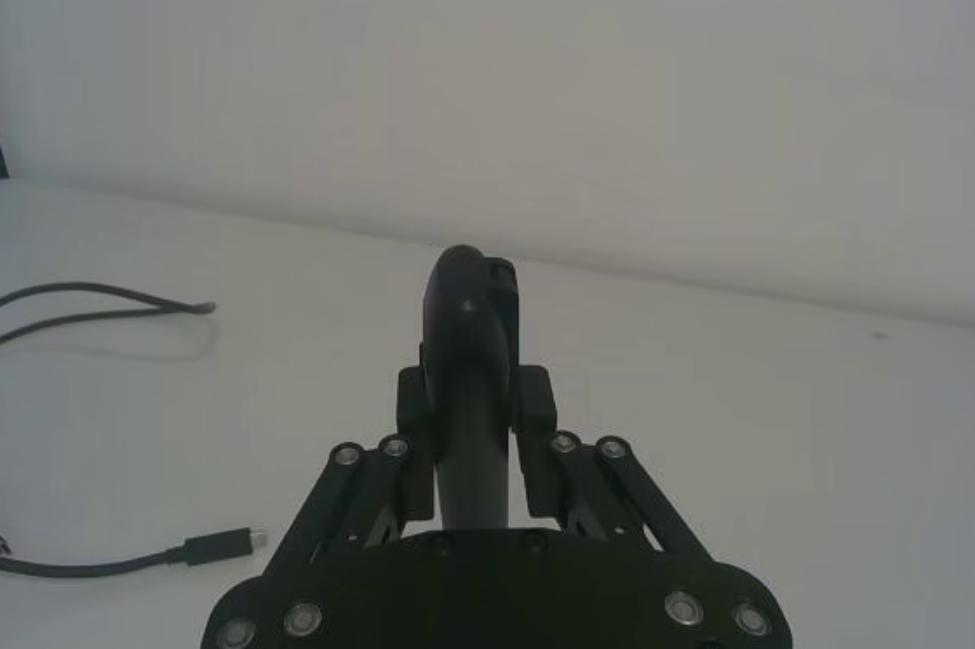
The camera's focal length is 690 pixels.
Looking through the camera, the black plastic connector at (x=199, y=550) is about 12.1 inches away.
